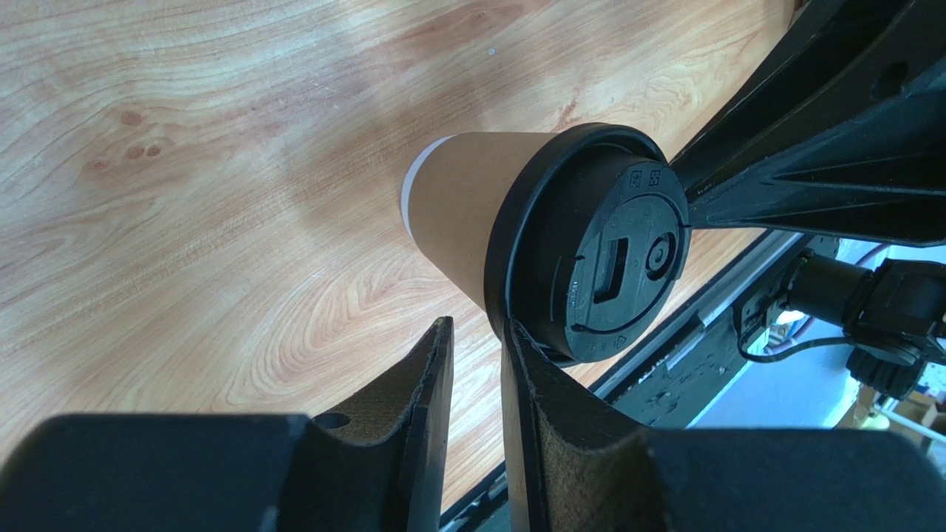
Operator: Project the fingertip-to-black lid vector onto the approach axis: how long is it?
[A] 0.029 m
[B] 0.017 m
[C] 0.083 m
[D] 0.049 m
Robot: B
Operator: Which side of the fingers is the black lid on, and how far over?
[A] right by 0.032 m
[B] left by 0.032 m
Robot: A
